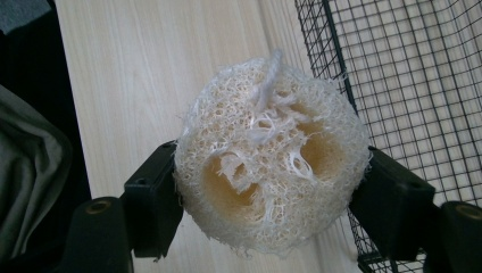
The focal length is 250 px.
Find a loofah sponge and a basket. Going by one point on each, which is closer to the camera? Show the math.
Loofah sponge: pixel (273, 154), depth ≈ 6.7 cm
Basket: pixel (397, 48), depth ≈ 24.2 cm
Compare the depths: 6.7 < 24.2
Answer: loofah sponge
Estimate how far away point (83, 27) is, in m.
0.26
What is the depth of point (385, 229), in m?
0.07
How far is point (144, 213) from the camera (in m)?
0.07
